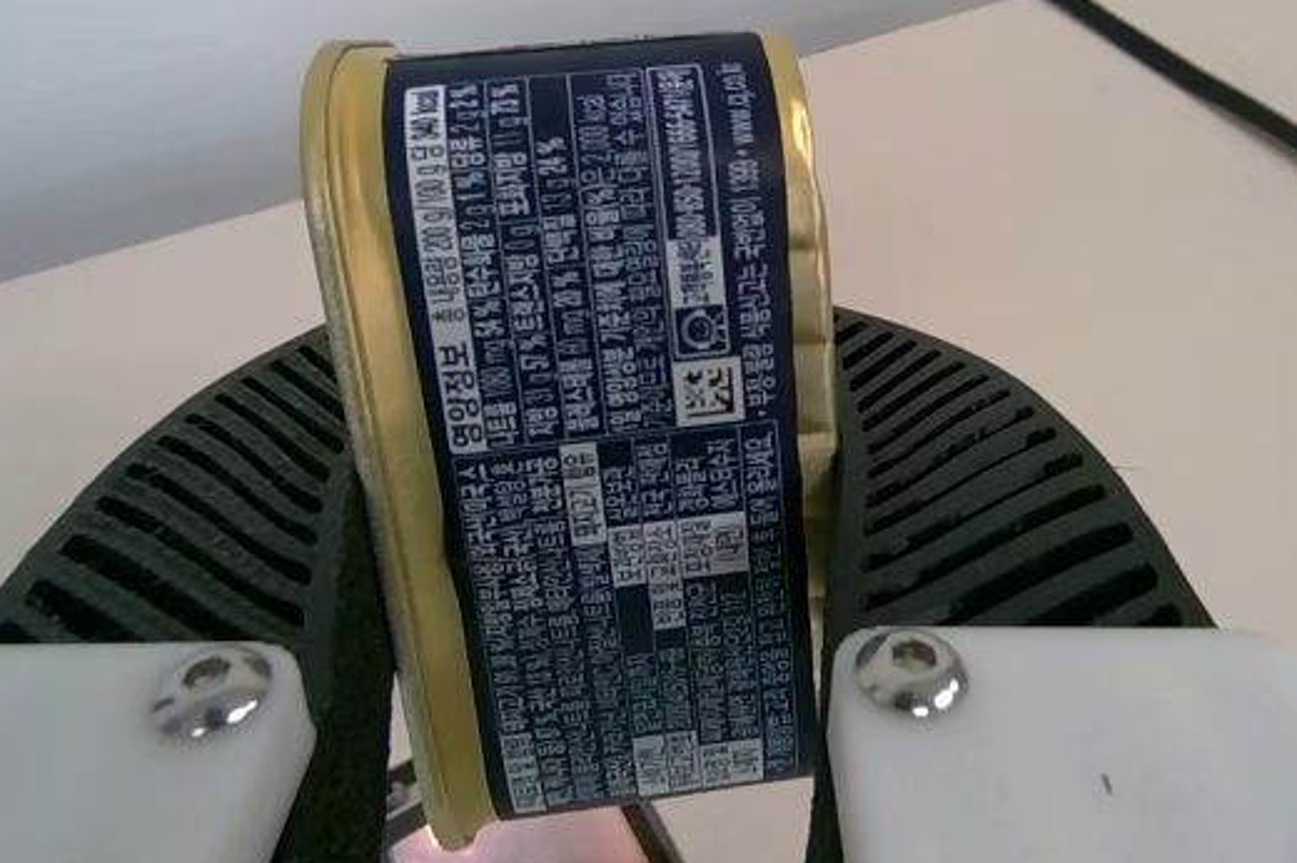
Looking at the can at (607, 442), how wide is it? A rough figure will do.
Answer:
about 0.05 m
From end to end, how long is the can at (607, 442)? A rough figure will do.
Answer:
about 0.08 m
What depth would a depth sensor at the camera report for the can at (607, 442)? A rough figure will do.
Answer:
about 0.10 m
